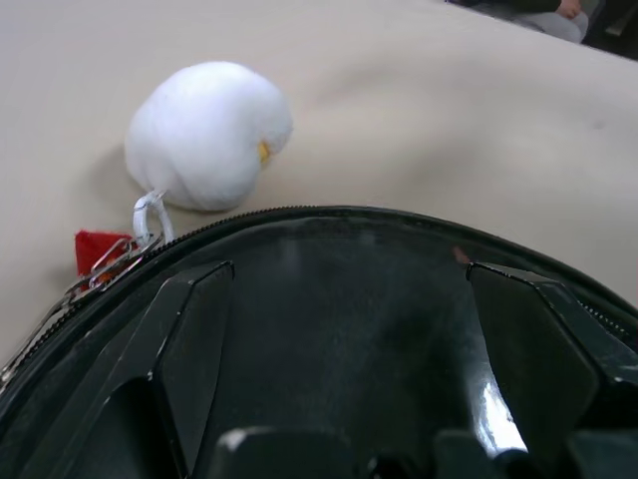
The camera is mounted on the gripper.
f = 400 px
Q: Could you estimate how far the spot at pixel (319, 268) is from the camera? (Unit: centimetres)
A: It's roughly 13.0 cm from the lens.
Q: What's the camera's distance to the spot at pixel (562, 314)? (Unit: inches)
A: Looks like 2.7 in.
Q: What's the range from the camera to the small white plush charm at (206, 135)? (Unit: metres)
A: 0.136 m or so.
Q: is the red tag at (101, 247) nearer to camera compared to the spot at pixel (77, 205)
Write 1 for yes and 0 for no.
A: 1
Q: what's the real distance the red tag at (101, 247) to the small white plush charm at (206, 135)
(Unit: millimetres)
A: About 51 mm apart.
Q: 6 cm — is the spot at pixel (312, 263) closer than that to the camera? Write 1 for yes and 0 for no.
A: 0
